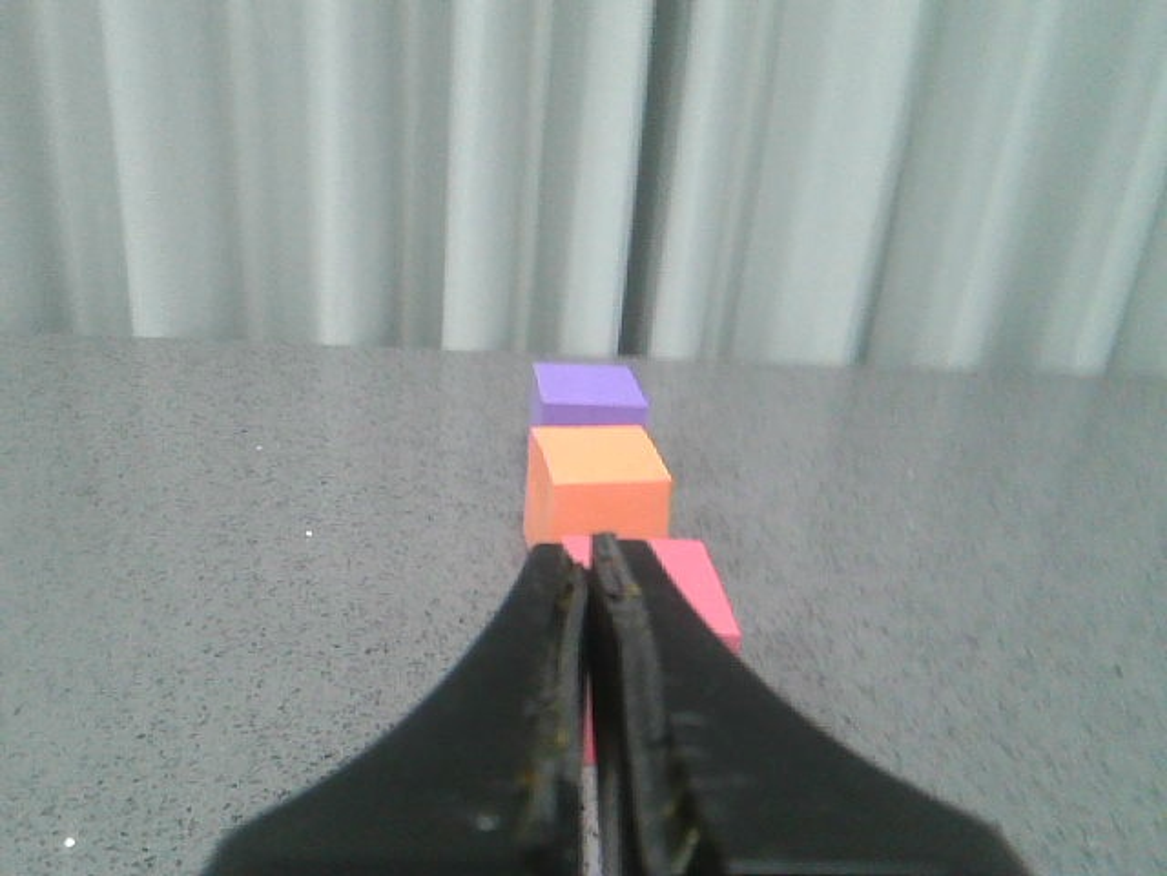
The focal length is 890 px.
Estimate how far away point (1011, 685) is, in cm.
40.1
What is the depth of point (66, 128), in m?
0.643
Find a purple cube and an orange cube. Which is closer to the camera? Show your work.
Purple cube: pixel (573, 393), depth ≈ 50.5 cm
Orange cube: pixel (597, 479), depth ≈ 41.0 cm
Depths: 41.0 < 50.5
Closer to the camera: orange cube
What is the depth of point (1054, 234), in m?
0.787
